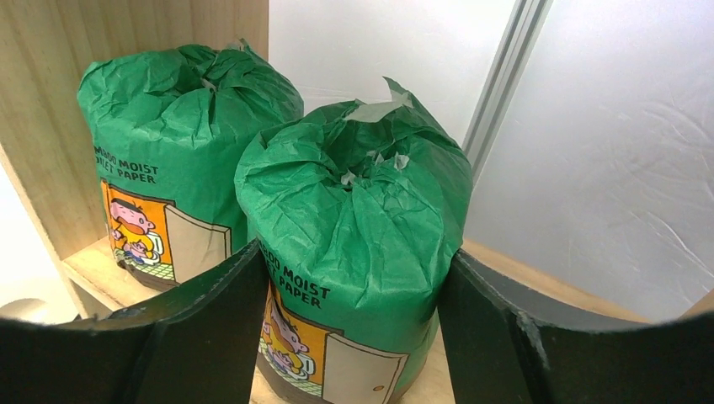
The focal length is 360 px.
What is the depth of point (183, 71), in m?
0.188
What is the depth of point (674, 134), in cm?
31.0
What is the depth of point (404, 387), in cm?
16.1
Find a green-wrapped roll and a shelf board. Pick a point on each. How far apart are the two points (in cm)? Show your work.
Green-wrapped roll: pixel (354, 202), depth ≈ 12.5 cm
Shelf board: pixel (93, 273), depth ≈ 22.5 cm
Offset in the image plane ≈ 16.9 cm
Depth offset = 22.5 - 12.5 = 10.0 cm
Total distance = √(offset in the image plane² + depth offset²) = √(16.9² + 10.0²) = 19.6 cm
